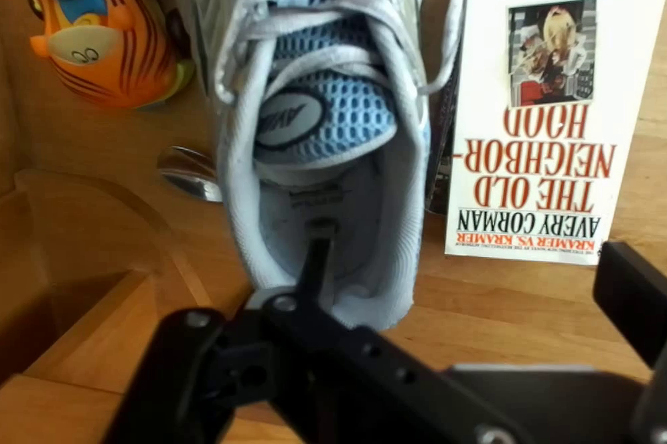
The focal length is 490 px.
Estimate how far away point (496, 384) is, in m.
0.092
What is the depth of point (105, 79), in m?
0.314
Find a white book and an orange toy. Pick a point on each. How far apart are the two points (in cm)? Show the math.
White book: at (554, 143), depth ≈ 30.0 cm
Orange toy: at (99, 43), depth ≈ 29.8 cm
Gap across the image ≈ 28.3 cm
Depth gap = 30.0 - 29.8 = 0.2 cm
Straight-line distance = √(gap across the image² + depth gap²) = √(28.3² + 0.2²) = 28.3 cm
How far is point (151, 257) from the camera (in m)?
0.417
